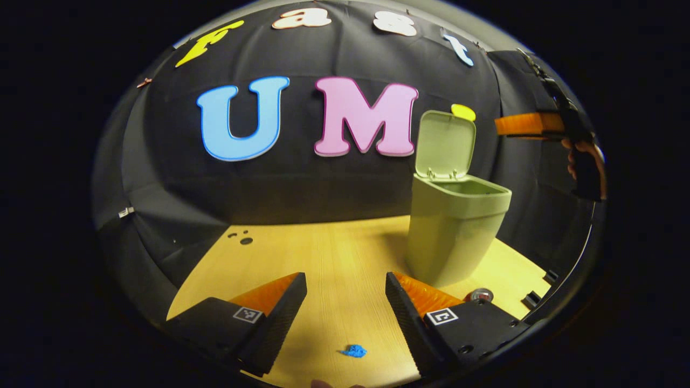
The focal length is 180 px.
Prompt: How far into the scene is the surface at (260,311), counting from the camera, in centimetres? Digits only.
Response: 7.0

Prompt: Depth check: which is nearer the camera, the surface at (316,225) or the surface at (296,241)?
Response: surface at (296,241)

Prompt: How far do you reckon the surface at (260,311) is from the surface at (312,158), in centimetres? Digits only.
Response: 50.8

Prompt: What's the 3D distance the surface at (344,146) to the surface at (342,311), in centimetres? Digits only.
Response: 51.1

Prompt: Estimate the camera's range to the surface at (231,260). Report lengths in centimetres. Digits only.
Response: 41.8

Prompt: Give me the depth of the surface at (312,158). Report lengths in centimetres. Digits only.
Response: 52.6

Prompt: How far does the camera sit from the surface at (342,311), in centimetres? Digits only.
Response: 29.2

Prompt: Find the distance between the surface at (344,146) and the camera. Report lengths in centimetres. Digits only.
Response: 52.0

